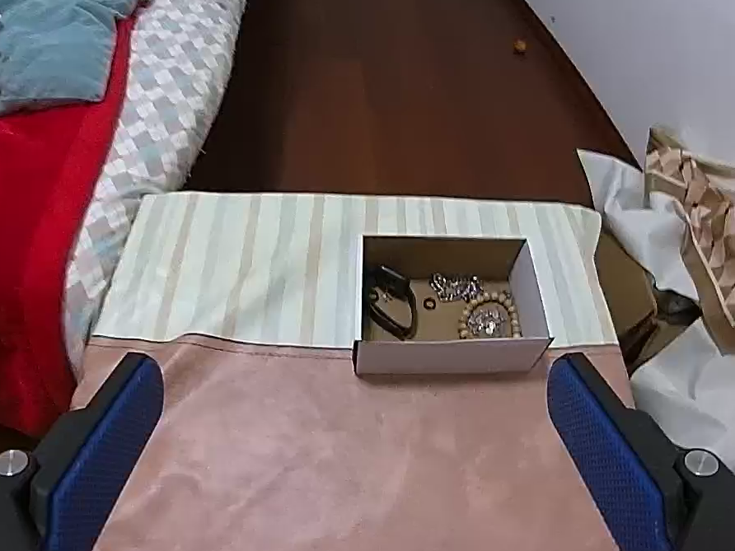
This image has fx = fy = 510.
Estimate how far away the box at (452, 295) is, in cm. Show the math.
True size ≈ 14.0 cm
Edge pixels: (452, 237), (452, 375)
Size in the image = 375 - 237 = 138 px
Depth = focal length · true size / size in the image = 510 · 14.0 / 138 = 51.7 cm
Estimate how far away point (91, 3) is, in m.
0.742
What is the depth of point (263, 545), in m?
0.357
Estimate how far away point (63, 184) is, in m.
0.553
